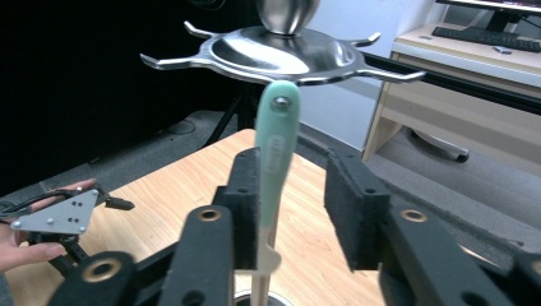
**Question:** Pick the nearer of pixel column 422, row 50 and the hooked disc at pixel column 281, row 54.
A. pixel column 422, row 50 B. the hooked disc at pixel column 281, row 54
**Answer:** B.

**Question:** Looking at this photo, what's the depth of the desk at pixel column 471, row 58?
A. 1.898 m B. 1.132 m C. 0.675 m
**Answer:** B.

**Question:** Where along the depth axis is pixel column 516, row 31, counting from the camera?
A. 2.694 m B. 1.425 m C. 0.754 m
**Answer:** B.

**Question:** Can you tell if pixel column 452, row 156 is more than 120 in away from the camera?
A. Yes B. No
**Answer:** B.

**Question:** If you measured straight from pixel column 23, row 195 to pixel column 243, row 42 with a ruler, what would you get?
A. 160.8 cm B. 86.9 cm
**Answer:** A.

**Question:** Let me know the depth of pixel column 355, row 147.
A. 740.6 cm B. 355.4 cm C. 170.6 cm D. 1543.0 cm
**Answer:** C.

